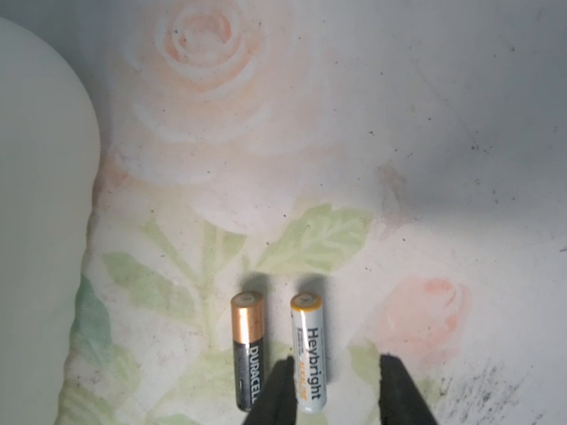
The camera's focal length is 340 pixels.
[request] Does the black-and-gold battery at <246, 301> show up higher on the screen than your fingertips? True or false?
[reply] true
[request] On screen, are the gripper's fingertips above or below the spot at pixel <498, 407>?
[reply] above
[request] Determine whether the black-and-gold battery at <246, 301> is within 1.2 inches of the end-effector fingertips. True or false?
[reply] false
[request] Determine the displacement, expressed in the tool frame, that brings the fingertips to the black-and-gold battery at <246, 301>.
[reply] left 1.4 inches, down 0.9 inches, forward 1.8 inches
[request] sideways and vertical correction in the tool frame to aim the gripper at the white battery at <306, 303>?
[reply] left 0.4 inches, down 0.9 inches
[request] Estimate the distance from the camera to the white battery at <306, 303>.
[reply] 5.7 inches
